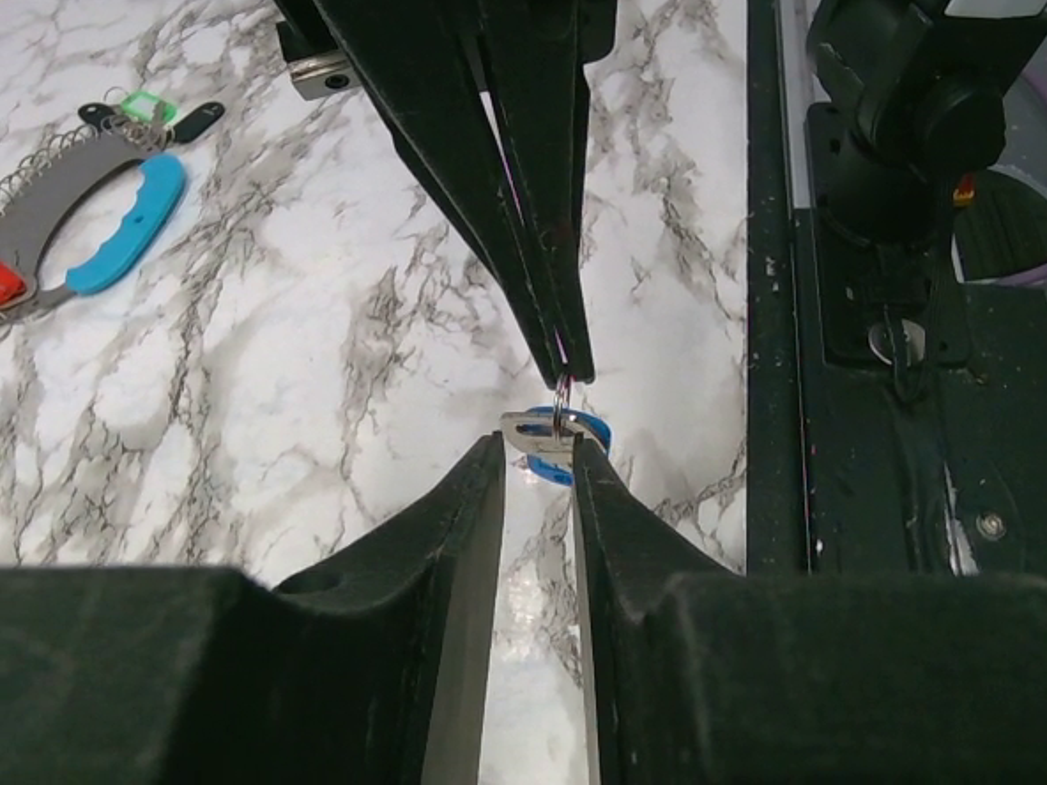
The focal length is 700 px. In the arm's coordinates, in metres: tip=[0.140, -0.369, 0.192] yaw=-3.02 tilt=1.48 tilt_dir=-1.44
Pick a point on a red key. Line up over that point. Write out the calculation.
Red key: at (9, 285)
Where the gripper would land: (594, 647)
Offset right in the image ≈ -0.355 m
Offset up in the image ≈ 0.213 m
Image right, in the arm's axes = (cos(yaw), sin(yaw)) = (cos(-3.02), sin(-3.02)) = (-0.993, -0.121)
Image up, in the arm's axes = (-sin(yaw), cos(yaw)) = (0.121, -0.993)
Move = offset right · image right + offset up · image up = -0.355 · (-0.993, -0.121) + 0.213 · (0.121, -0.993) = (0.378, -0.169) m
Goal = tip + move = (0.140, -0.369) + (0.378, -0.169) = (0.518, -0.538) m
Length of the move = √(0.378² + (-0.169)²) = 0.414 m
Lined up before the move (within 0.02 m)? 0.414 ≥ 0.02, so no
